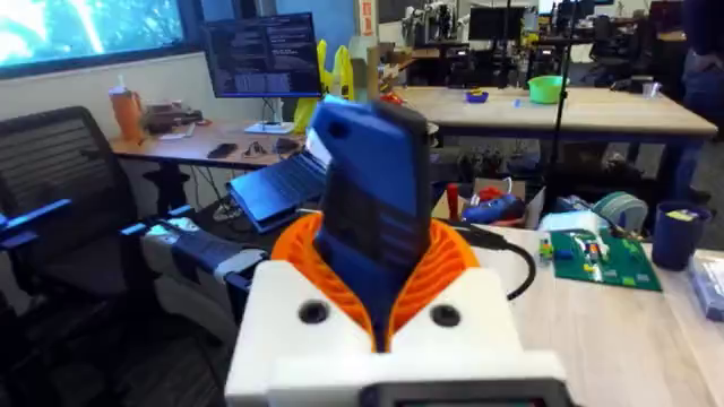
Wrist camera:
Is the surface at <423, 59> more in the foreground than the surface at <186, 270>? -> no
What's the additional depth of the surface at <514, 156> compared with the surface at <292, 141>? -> 1.16 m
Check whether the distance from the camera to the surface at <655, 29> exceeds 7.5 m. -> no
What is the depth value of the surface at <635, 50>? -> 5.60 m
